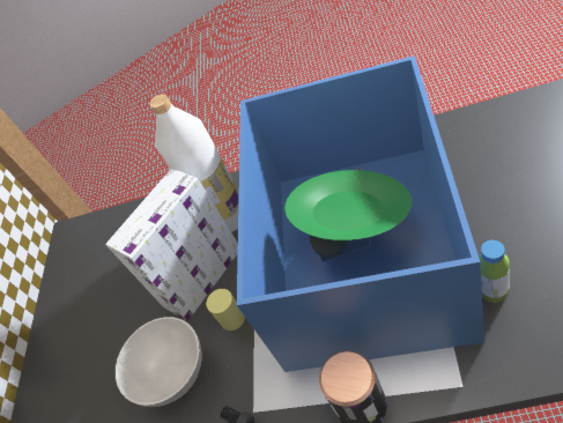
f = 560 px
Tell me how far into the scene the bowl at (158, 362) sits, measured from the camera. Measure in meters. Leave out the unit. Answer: 0.958
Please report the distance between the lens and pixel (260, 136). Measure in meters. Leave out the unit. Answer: 1.030
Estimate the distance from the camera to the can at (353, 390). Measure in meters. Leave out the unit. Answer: 0.727
